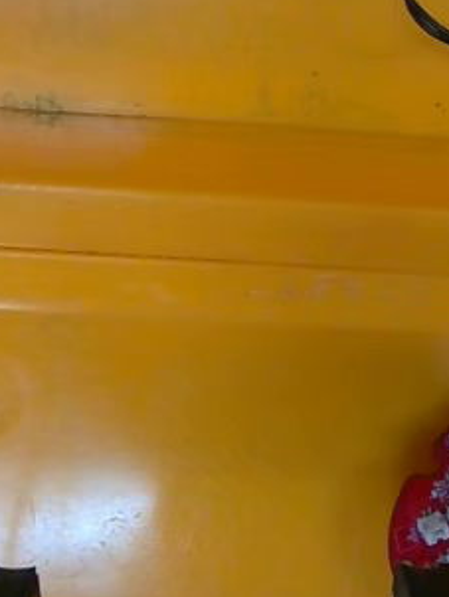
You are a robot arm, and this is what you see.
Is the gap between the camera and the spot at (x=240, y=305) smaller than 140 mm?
no
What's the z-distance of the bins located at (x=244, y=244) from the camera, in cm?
approximately 17.3 cm
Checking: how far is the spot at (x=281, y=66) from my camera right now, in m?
approximately 0.220 m
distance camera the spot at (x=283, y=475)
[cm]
approximately 27.3 cm
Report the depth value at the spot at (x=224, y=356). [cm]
approximately 25.5 cm
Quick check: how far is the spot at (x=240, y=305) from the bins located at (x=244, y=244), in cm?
approximately 1.5 cm
